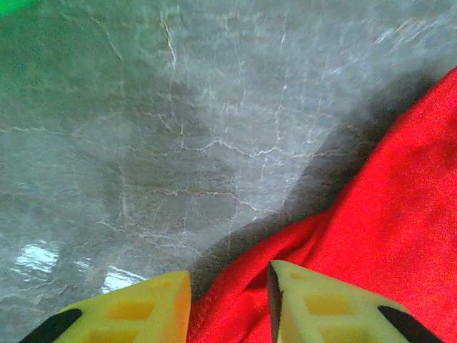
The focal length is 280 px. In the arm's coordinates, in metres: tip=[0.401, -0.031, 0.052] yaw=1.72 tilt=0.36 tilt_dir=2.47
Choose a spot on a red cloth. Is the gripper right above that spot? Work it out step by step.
Red cloth: at (384, 239)
Going straight down, the gripper lands at: (206, 229)
Error right in the image ≈ 0.078 m
Error up in the image ≈ -0.006 m
Image right, in the arm's axes = (cos(yaw), sin(yaw)) = (cos(1.72), sin(1.72)) = (-0.149, 0.989)
Image up, in the arm's axes = (-sin(yaw), cos(yaw)) = (-0.989, -0.149)
Move = error right * image right + error up * image up = 0.078 * (-0.149, 0.989) + (-0.006) * (-0.989, -0.149) = (-0.006, 0.078) m
Target = tip + move = (0.401, -0.031) + (-0.006, 0.078) = (0.395, 0.047) m
Length of the move = sqrt((-0.006)^2 + 0.078^2) = 0.078 m
Lined up (within 0.02 m)? 0.078 >= 0.02, so no
